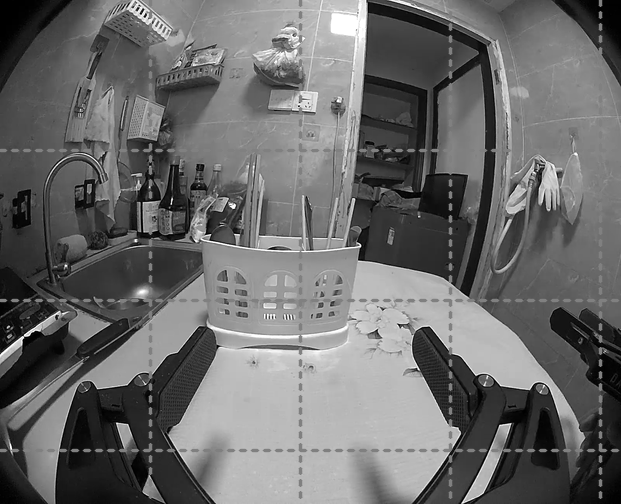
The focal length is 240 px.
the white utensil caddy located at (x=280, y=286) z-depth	25.2 cm.
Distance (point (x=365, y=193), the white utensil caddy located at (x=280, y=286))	192.5 cm.
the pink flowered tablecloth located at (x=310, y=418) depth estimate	18.0 cm.
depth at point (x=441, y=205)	139.0 cm.
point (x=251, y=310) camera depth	25.9 cm.
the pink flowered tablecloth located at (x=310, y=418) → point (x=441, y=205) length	157.6 cm.
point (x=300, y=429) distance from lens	16.8 cm.
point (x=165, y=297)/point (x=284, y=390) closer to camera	Point (x=284, y=390).
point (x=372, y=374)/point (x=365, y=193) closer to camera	Point (x=372, y=374).
